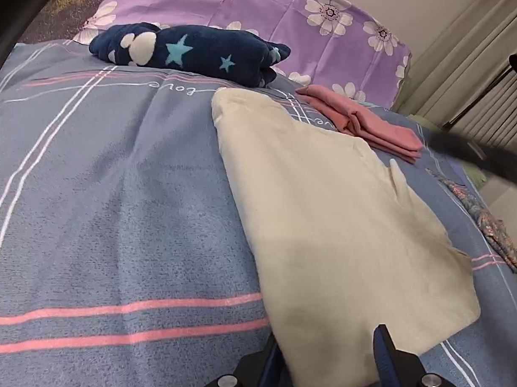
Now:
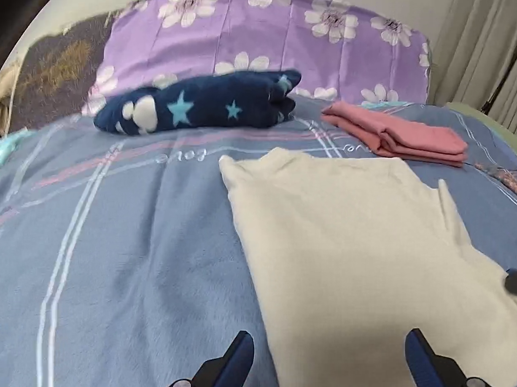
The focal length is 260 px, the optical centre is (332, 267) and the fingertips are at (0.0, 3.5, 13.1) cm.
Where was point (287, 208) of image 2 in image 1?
[271, 137]
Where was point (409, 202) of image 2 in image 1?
[368, 171]
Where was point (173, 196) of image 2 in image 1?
[162, 114]
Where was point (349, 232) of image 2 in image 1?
[316, 174]
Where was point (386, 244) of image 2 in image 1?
[346, 191]
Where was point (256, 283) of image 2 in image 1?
[236, 191]
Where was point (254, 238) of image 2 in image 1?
[240, 153]
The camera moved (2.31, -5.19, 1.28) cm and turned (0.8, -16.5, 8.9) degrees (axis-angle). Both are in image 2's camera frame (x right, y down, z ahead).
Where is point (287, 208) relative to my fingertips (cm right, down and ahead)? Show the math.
Same point in image 1: (271, 137)
Lens distortion: too large to triangulate
Estimated depth: about 19.0 cm
Right of the camera = (x - centre x) * depth / focal length = (287 - 332) * 19.0 / 260 = -3.3 cm
Down from the camera = (y - centre y) * depth / focal length = (208 - 267) * 19.0 / 260 = -4.3 cm
From the fingertips = (right, down, depth) - fingertips = (-3.3, -4.3, 19.0) - (0.0, 3.5, 13.1) = (-3.3, -7.8, 5.9) cm
Is that point where the fingertips would close? no
